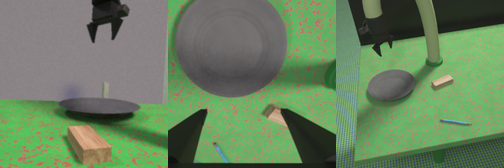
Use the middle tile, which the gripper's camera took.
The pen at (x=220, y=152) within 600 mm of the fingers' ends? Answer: yes
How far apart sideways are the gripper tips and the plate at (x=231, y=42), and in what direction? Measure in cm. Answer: Roughly 1.6 cm to the left for the plate at (x=231, y=42).
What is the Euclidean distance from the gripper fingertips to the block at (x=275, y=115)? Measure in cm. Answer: Approximately 26.6 cm.
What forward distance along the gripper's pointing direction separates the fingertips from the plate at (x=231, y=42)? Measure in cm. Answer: Around 18.7 cm to go.
